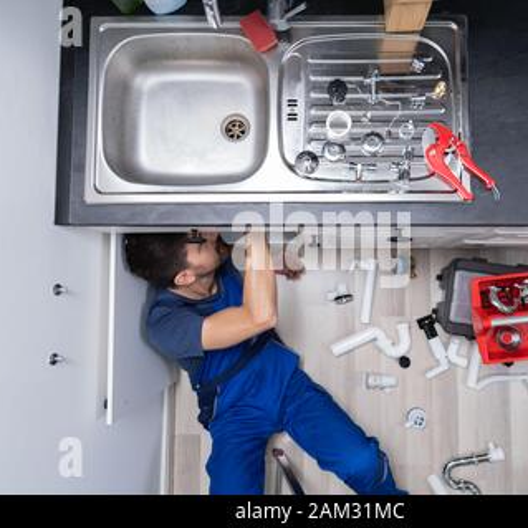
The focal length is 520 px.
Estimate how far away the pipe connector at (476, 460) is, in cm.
171.7
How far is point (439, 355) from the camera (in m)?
1.741
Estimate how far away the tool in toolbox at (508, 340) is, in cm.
132.1
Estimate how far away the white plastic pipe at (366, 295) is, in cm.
176.8
